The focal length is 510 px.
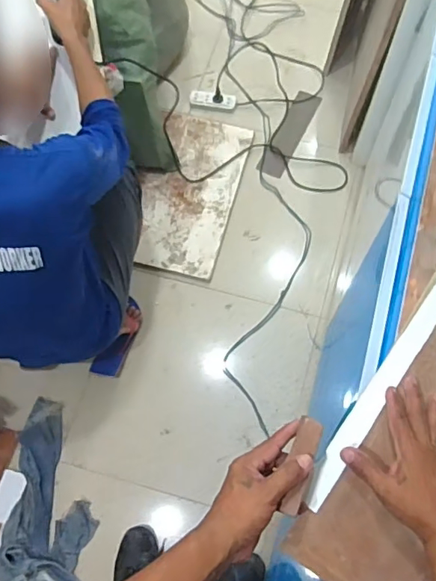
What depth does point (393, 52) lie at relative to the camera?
4.236 ft

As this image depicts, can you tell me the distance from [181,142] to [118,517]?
1.17m

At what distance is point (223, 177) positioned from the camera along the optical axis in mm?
1675

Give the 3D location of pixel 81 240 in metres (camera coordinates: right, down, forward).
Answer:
(-0.263, -0.095, 1.018)

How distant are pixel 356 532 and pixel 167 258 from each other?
1.14 metres

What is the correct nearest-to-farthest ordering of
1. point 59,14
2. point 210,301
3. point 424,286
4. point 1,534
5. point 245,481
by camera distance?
1. point 245,481
2. point 424,286
3. point 59,14
4. point 1,534
5. point 210,301

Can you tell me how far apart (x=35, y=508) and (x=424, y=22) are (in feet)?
4.99

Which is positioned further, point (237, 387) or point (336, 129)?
point (336, 129)

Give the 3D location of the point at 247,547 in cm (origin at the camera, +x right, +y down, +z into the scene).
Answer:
(3.0, 26.0, 49.5)

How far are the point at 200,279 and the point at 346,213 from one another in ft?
1.68

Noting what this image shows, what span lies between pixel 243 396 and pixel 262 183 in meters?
0.70

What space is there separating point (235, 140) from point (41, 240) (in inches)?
39.42

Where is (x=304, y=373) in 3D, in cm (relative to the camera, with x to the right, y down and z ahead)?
(25.1, 24.0, 143.7)

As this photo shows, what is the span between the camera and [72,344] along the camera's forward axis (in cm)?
114.6

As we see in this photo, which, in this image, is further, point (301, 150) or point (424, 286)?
point (301, 150)

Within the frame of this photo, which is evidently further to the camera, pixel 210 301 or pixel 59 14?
pixel 210 301

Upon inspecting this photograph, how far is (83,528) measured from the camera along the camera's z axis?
131.5cm

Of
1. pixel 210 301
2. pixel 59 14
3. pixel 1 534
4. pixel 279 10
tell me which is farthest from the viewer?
pixel 279 10

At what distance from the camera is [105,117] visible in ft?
3.55

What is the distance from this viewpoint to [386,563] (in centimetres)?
54.9

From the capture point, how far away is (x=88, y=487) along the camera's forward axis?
136.7cm

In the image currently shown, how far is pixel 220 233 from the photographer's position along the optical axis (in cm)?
161.2

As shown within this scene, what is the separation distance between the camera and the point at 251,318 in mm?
1522
